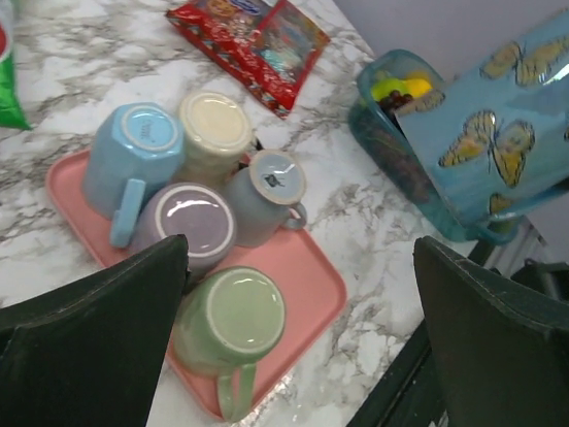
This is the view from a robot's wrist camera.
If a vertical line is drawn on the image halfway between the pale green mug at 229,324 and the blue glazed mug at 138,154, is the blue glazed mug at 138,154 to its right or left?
left

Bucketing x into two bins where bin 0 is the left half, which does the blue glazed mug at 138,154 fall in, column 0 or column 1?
column 0

